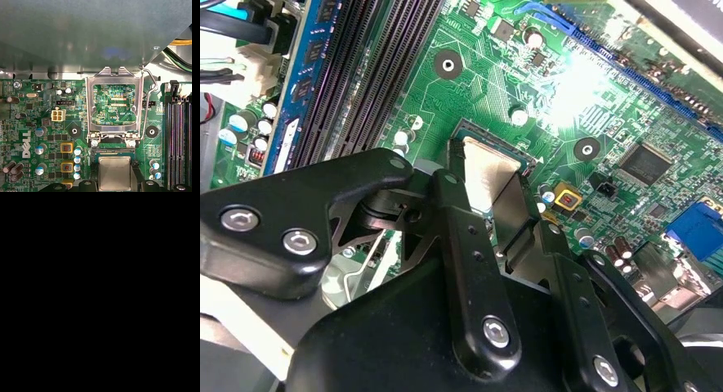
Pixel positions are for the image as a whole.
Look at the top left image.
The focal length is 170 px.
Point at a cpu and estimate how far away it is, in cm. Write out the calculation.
Position in the image: (114, 172)
Edge pixels: (114, 156), (114, 191)
Size in the image = 191 − 156 = 35 px
Actual size ≈ 3.1 cm
Depth = focal length × actual size / size in the image = 170 × 3.1 / 35 = 15.1 cm
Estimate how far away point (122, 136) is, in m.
0.16
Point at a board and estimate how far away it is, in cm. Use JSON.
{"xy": [32, 116], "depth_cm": 16.3}
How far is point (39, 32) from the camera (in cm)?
7.8
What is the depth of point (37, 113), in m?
0.16
